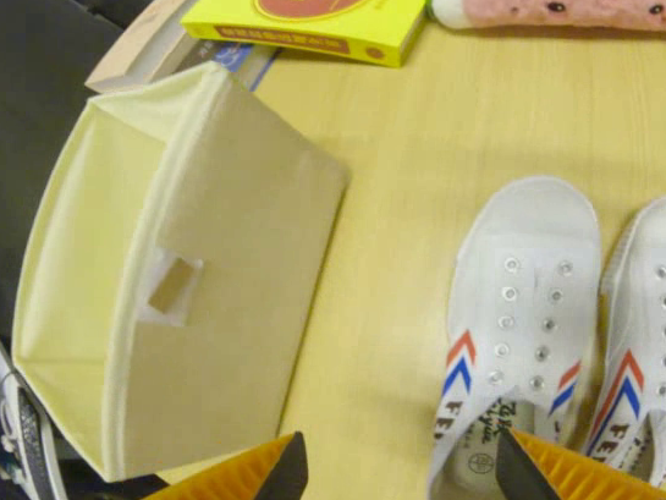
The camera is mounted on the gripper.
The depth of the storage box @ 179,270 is 19.5 centimeters.
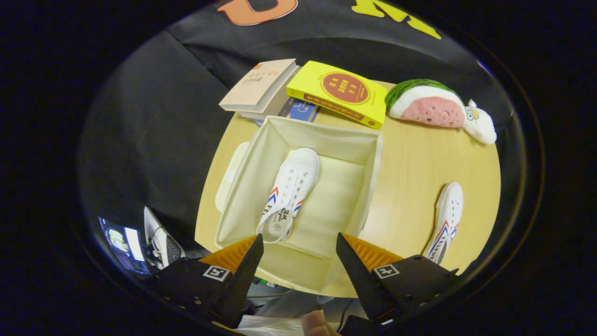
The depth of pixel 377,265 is 7.3 centimeters.
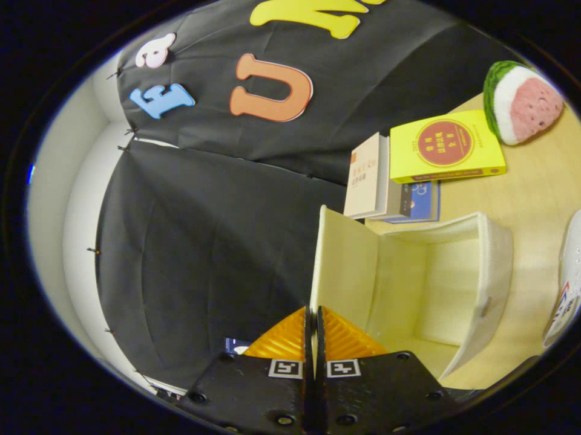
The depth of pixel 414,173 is 34.5 centimeters.
